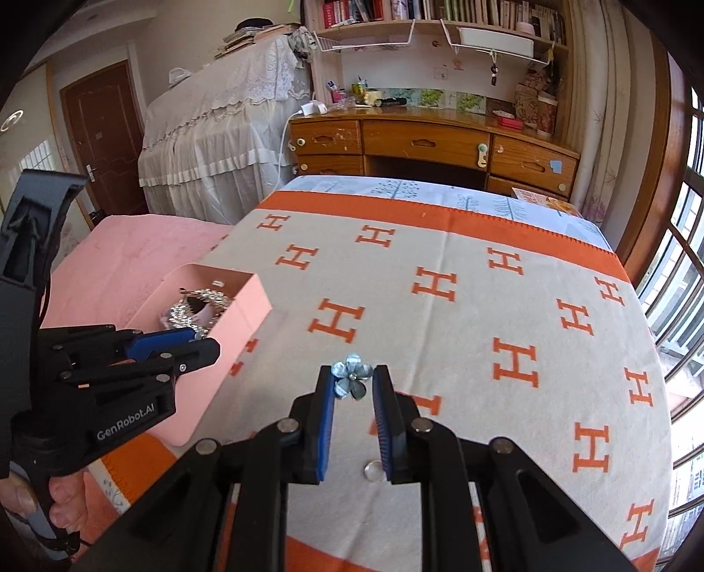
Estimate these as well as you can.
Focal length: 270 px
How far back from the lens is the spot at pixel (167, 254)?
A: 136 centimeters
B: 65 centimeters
B

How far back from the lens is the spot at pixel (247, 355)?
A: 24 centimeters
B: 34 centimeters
A

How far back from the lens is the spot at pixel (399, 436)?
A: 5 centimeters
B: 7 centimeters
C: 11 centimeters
B

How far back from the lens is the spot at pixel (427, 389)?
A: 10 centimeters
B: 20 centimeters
B

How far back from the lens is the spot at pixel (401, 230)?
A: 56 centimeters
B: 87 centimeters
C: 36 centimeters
C

